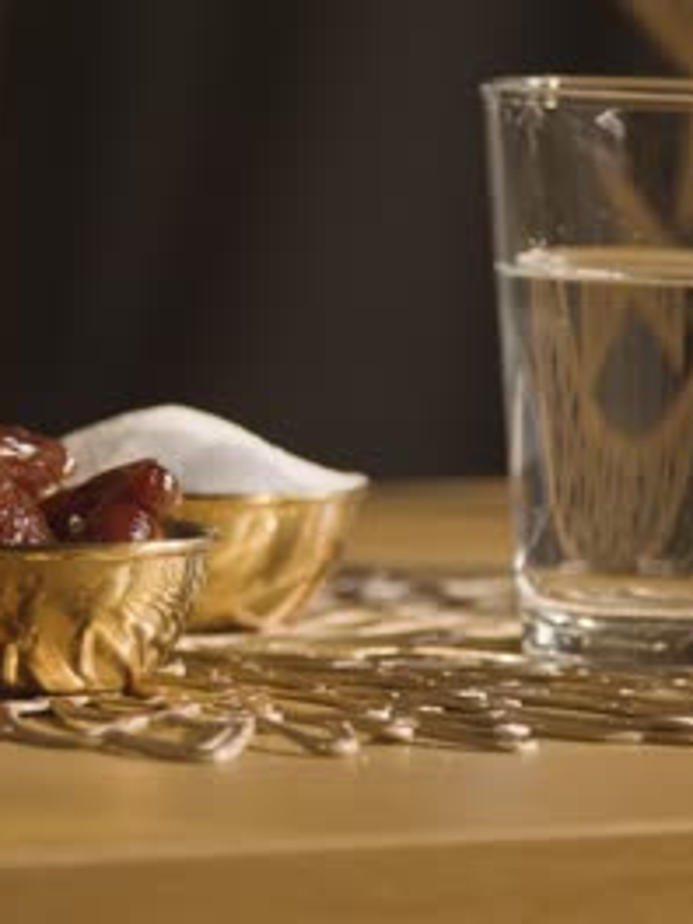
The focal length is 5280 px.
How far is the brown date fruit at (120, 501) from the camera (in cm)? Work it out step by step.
Opposite edges: (50, 528), (179, 487)
Actual size ≈ 2.6 cm
Size in pixels = √((179 - 50)² + (528 - 487)²) = 135 px
Distance = focal length × actual size / size in pixels = 5280 × 2.6 / 135 = 101.7 cm
